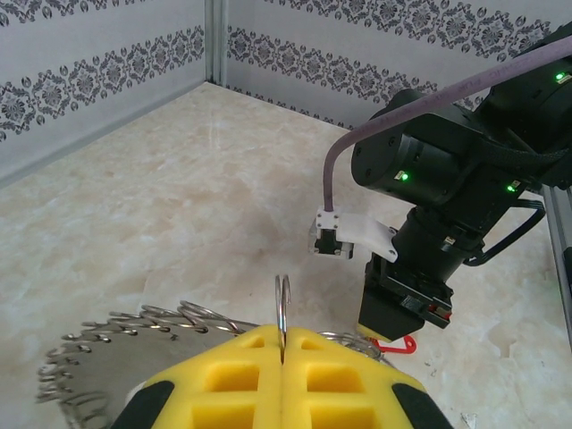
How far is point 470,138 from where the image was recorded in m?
0.22

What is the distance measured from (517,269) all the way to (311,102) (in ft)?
1.72

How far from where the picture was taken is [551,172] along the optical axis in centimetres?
21.7

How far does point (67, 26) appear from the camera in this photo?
0.50 meters

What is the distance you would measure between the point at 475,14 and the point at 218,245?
0.56 m

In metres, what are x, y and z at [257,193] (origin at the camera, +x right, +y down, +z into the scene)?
(-0.033, -0.035, 0.518)

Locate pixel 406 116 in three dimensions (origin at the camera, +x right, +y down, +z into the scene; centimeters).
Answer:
(6.3, -5.0, 17.5)

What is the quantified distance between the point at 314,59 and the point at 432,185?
0.59 meters

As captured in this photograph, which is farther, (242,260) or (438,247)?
(242,260)

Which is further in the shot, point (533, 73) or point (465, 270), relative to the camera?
point (465, 270)

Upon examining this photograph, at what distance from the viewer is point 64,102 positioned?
539 mm

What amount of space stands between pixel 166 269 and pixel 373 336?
232mm

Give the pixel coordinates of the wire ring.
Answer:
(283, 299)

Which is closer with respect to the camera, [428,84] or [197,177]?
[197,177]

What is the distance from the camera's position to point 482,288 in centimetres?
43.5

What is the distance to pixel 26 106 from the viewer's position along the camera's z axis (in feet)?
1.61

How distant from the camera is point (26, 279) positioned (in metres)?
0.36

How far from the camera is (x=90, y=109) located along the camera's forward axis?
0.58 meters
